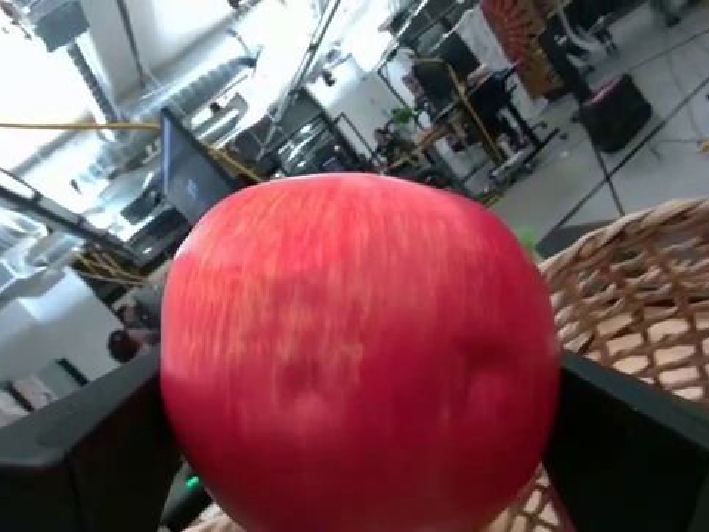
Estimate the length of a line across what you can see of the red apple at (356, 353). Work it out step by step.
True span ≈ 6.5 cm
Edge pixels: (163, 353), (557, 353)
Apparent span = 557 − 163 = 394 px
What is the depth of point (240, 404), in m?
0.071
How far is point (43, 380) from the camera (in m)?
4.683
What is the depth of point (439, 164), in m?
4.915
